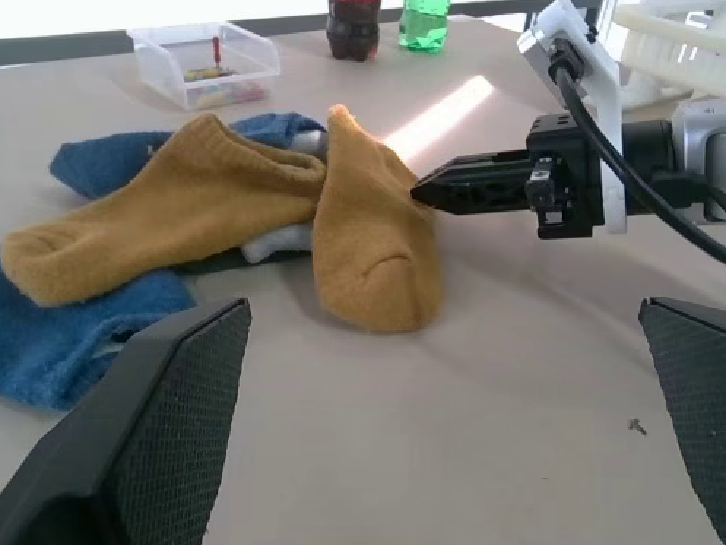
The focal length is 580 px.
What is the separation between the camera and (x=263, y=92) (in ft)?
1.694

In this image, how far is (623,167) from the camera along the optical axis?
0.229 metres

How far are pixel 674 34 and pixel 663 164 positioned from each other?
28.6 cm

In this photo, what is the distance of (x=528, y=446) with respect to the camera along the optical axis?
0.218 meters

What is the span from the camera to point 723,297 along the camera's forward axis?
30.5 centimetres

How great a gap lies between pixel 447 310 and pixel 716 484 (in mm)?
206

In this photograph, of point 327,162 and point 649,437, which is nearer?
point 649,437

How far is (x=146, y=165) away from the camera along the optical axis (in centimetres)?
30.7

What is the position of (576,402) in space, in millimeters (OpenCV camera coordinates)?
(89, 55, 238)

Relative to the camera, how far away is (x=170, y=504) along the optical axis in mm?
71

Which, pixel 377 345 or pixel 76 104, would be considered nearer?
pixel 377 345

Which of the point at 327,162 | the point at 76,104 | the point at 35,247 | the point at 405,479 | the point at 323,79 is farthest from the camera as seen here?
the point at 323,79

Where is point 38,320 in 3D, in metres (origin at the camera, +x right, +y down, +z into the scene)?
(-0.132, 0.020, 0.241)

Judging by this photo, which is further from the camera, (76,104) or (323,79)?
(323,79)

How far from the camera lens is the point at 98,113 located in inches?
18.09

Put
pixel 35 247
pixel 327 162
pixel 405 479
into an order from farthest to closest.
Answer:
pixel 327 162, pixel 35 247, pixel 405 479

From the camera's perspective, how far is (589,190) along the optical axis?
0.893 ft

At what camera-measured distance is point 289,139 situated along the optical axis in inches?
12.51

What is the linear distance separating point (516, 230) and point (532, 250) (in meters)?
0.023

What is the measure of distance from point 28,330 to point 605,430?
234 millimetres

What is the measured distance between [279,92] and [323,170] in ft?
0.846

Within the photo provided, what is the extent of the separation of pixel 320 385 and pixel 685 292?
0.210m

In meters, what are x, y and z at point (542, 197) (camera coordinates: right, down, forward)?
(0.084, -0.035, 0.267)
